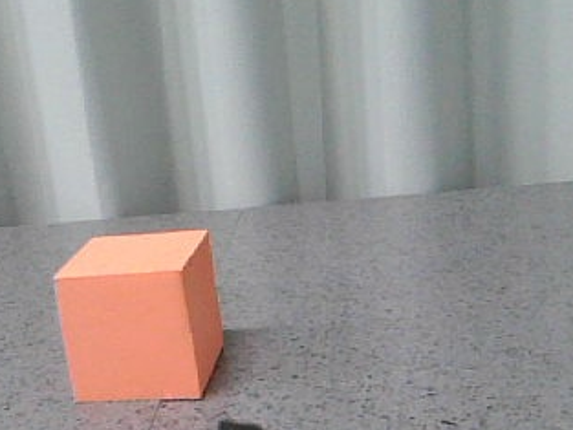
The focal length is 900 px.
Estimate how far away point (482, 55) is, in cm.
67.3
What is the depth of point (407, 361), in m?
0.419
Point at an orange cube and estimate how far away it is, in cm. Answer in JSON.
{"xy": [138, 291], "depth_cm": 39.7}
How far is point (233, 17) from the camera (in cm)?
65.8
